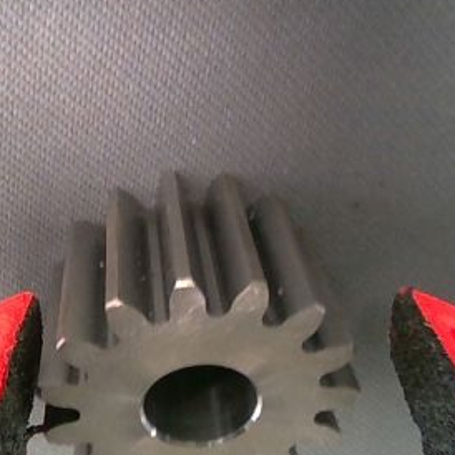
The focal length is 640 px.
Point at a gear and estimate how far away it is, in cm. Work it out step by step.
Pixel: (198, 354)
Endpoints: (45, 356), (339, 313)
Span in pixels = √((339 − 45)² + (356 − 313)²) = 297 px
Physical span ≈ 3.9 cm
Depth = focal length × physical span / span in pixels = 640 × 3.9 / 297 = 8.4 cm
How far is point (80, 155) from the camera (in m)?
0.093
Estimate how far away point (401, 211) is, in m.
0.100
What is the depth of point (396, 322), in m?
0.098
